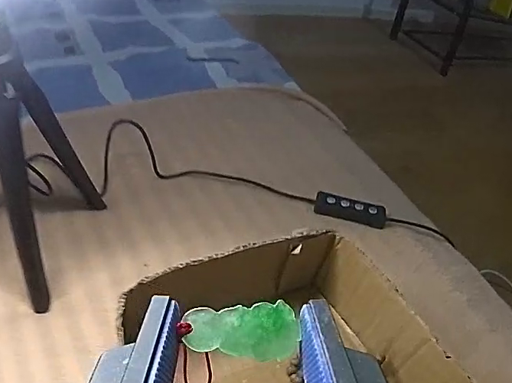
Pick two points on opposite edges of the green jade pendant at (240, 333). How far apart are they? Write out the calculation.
Real size ≈ 1.4 cm
Opposite edges: (238, 305), (243, 358)
Size in pixels = √((243 - 238)² + (358 - 305)²) = 53 px
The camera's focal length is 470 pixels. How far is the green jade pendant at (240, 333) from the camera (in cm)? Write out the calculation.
Depth = focal length × real size / size in pixels = 470 × 1.4 / 53 = 12.4 cm
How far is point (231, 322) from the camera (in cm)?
12.0
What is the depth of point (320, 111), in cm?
59.4
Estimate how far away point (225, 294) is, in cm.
31.5
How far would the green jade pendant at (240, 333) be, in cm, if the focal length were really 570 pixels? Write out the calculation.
Depth = focal length × real size / size in pixels = 570 × 1.4 / 53 = 15.1 cm
